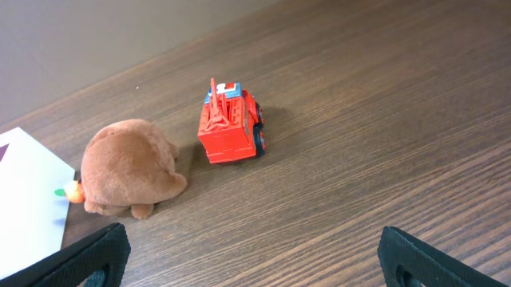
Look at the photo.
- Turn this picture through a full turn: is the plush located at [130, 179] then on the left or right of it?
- left
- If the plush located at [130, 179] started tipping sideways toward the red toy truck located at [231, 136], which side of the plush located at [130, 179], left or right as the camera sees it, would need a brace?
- right
